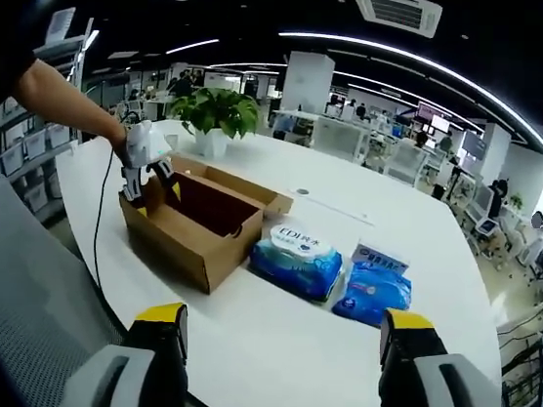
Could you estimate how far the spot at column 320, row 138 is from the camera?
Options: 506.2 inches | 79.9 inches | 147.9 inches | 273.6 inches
79.9 inches
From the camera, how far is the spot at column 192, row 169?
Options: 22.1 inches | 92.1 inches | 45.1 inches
22.1 inches
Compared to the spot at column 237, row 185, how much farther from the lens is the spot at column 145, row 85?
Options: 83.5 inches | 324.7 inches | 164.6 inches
164.6 inches
